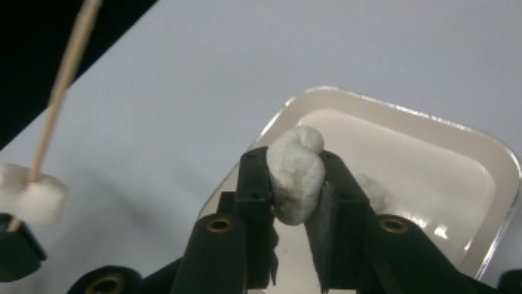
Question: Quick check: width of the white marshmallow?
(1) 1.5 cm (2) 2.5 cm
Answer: (1)

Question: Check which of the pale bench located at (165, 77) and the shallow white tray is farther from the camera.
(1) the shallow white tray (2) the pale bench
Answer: (2)

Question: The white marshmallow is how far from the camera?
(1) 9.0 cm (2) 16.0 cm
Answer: (1)

